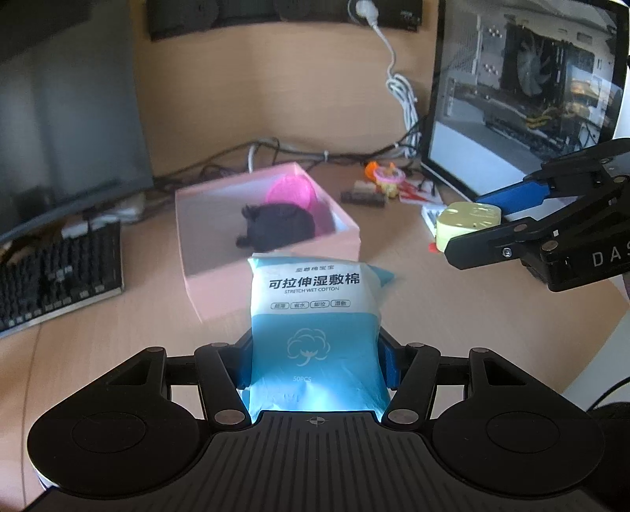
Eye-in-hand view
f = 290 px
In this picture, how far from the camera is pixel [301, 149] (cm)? Roughly 55.8 centimeters.
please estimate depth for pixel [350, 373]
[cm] Around 11.1 centimeters.
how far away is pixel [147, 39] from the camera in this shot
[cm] It's roughly 32.1 centimeters from the lens.
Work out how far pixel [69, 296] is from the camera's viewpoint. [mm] About 299 millimeters.
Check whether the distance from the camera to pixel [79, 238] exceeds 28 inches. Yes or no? no
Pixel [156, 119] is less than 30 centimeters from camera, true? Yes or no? no
